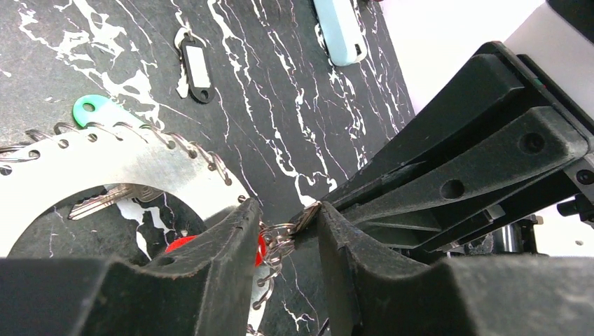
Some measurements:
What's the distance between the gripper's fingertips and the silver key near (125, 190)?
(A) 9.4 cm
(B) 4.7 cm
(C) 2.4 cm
(A) 9.4 cm
